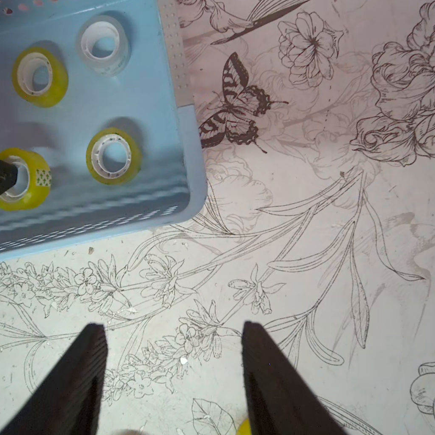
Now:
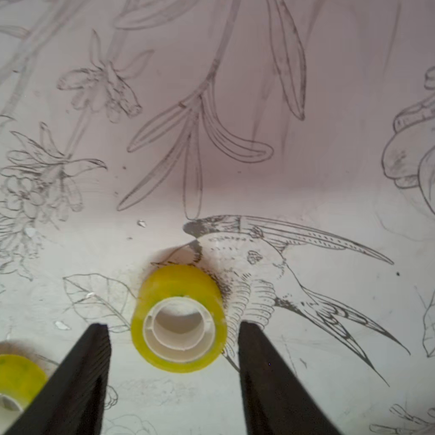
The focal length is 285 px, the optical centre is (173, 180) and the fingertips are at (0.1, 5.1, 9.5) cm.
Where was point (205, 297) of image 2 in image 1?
out of view
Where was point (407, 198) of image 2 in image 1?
[425, 421]
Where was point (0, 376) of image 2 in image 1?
out of view
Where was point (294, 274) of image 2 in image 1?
out of view
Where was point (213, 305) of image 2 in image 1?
out of view
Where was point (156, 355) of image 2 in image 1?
out of view
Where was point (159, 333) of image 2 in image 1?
out of view
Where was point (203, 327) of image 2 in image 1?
out of view
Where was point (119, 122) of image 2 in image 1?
[256, 314]
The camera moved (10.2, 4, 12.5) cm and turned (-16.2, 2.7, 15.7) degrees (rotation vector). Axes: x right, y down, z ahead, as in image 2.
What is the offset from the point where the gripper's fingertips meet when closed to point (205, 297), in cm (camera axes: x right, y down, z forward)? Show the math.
Same point in image 1: out of view, so can't triangulate
Depth by eye: about 14.0 cm
Right of the camera: about 1.6 cm
Down from the camera: about 5.4 cm
From the fingertips = (right, down, depth) - fingertips = (1.6, 5.4, 14.0) - (0.1, 5.1, 9.5) = (1.5, 0.3, 4.5) cm
Would closing now pinch that exact spot? no
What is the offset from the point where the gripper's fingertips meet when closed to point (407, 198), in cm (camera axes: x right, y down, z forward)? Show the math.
Same point in image 1: (425, 421)
Lens distortion: small, but non-square pixels can throw off triangulation
Depth by eye: about 14.2 cm
Right of the camera = (x - centre x) * depth / focal length = (407 - 173) * 14.2 / 285 = 11.7 cm
Down from the camera = (y - centre y) * depth / focal length = (198 - 180) * 14.2 / 285 = 0.9 cm
From the fingertips = (right, down, depth) - fingertips = (11.7, 0.9, 14.2) - (0.1, 5.1, 9.5) = (11.6, -4.2, 4.7) cm
Would closing now pinch that exact spot? no
